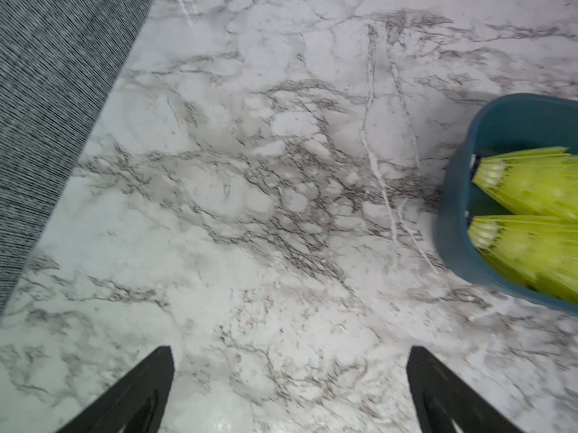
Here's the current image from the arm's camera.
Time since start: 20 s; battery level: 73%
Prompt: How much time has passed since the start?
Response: 20 seconds have passed since the start.

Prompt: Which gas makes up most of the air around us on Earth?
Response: Nitrogen makes up most of Earth's air.

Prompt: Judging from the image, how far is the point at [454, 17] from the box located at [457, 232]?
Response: 11.2 in

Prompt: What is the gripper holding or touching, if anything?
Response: Nothing, it looks empty.

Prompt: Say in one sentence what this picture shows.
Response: A robot gripper's two dark fingers are over a marble-patterned surface, with a blue-green container of yellow-green shuttlecocks at the right.

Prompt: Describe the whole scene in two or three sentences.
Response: A white surface with grey marble-like veins fills most of the view, and a grey textured fabric-like area is in the upper left corner. On the right, partly out of view, is a blue-green container with bright yellow-green shuttlecocks inside. Two dark gripper fingers reach in from the bottom edge.

